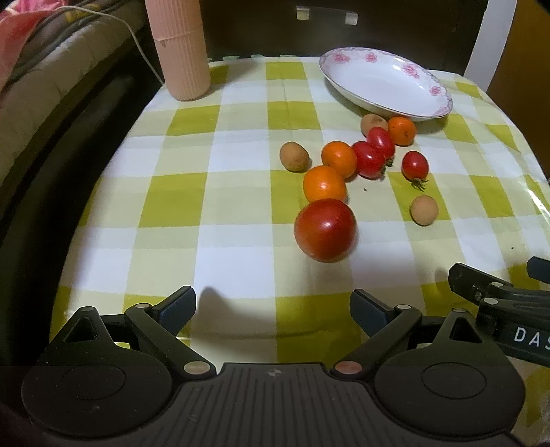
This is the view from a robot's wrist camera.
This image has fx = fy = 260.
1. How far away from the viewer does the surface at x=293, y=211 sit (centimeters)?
20.7
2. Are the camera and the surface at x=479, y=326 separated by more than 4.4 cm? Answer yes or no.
yes
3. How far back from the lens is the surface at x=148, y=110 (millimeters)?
282
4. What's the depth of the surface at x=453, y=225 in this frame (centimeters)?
20.1
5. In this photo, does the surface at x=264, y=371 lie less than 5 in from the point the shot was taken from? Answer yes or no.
yes
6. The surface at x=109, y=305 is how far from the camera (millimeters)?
161
